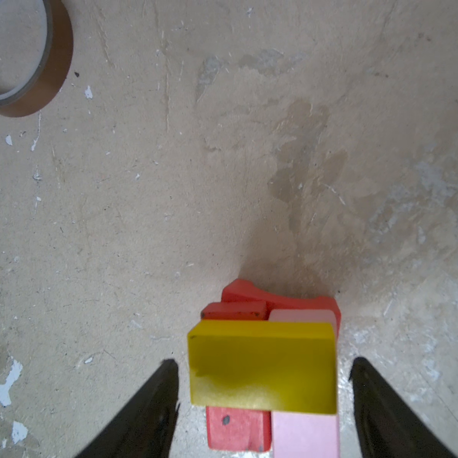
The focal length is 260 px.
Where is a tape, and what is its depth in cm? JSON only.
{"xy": [15, 104], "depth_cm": 17.4}
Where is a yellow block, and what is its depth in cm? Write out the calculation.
Pixel: (260, 365)
Opposite edges: (189, 364), (336, 368)
Size in the image = √((336 - 189)² + (368 - 364)²) = 147 px
True size ≈ 5.8 cm
Depth = focal length · true size / size in the image = 260 · 5.8 / 147 = 10.3 cm
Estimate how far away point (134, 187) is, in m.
0.17
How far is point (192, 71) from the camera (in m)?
0.17
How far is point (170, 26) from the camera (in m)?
0.17
